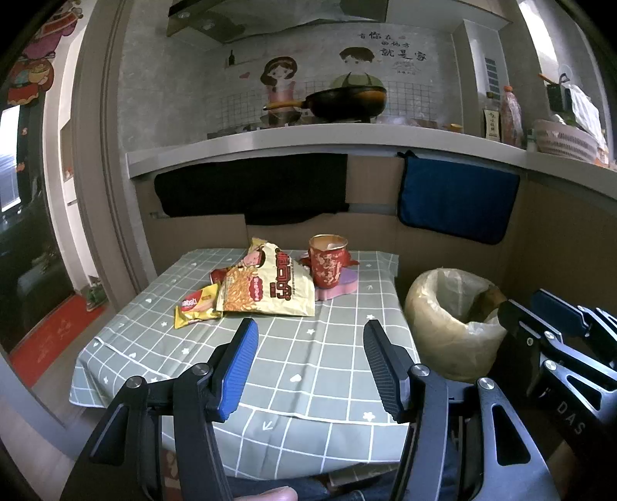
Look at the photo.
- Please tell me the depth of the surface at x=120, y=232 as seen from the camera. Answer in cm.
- About 68.3 cm.
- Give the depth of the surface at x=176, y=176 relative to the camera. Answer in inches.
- That's 25.9 in.
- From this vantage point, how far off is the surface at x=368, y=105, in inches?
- The camera is 26.2 in from the surface at x=368, y=105.
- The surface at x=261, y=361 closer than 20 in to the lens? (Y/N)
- Y
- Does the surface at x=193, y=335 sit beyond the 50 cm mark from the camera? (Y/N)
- N
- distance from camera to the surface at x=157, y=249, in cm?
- Around 83.1 cm.
